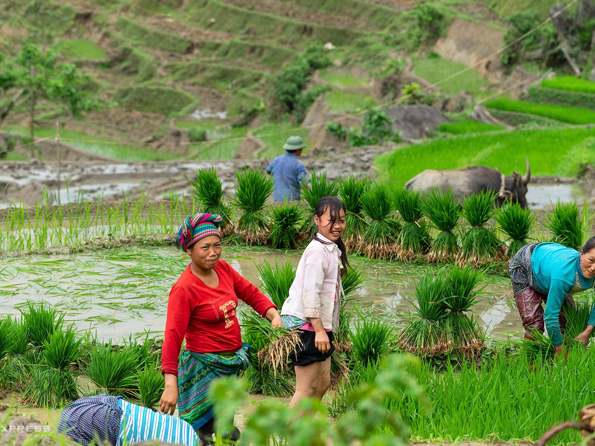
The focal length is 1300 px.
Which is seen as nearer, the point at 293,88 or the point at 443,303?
the point at 443,303

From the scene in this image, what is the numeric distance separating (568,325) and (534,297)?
0.35m

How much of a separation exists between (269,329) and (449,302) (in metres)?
1.44

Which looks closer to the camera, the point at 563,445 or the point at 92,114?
the point at 563,445

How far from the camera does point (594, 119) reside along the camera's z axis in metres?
34.8

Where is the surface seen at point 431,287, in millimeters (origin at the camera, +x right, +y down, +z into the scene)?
(896, 429, 8690)

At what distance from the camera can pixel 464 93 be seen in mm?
43018

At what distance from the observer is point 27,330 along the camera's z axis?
783cm

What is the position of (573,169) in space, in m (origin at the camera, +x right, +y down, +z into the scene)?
(4.90, -0.94, 23.09)

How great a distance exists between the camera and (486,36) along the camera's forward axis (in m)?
57.0

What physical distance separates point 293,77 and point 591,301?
47.1m

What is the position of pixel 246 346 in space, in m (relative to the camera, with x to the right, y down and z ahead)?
(-0.26, 0.63, 6.64)

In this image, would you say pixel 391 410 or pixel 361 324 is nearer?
pixel 391 410

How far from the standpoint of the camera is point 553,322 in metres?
7.83

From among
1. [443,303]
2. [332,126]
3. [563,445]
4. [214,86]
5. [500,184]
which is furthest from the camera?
[214,86]

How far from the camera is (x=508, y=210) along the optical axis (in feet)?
39.1

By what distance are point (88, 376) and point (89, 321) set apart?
1933 millimetres

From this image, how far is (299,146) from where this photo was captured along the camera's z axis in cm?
1630

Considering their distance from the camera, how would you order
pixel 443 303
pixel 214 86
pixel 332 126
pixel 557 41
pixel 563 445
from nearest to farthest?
pixel 563 445 → pixel 443 303 → pixel 332 126 → pixel 557 41 → pixel 214 86

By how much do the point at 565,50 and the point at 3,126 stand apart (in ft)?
84.0

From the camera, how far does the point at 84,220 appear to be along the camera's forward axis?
48.6ft

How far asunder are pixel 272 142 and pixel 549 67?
39.9 feet

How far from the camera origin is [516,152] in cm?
2484
